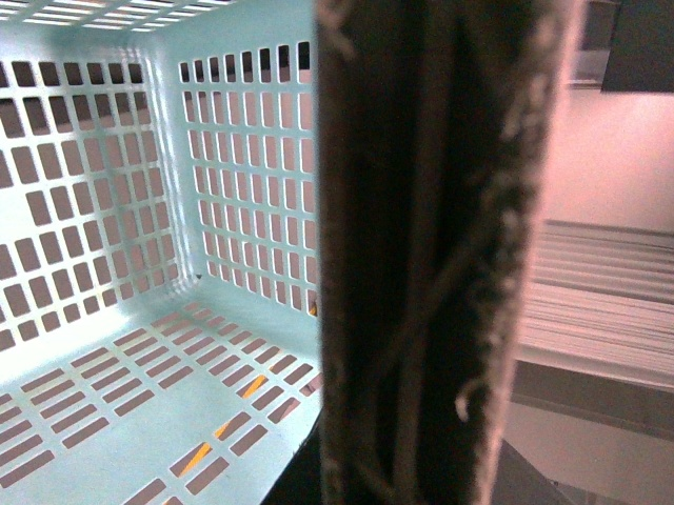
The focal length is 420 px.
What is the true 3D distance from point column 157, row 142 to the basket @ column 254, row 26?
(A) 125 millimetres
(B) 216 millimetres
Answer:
A
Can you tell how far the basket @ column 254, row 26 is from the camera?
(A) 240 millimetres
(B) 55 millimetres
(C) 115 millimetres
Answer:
A
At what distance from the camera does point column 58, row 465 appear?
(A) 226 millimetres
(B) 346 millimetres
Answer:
A
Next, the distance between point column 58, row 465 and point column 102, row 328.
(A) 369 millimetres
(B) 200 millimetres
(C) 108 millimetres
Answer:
C
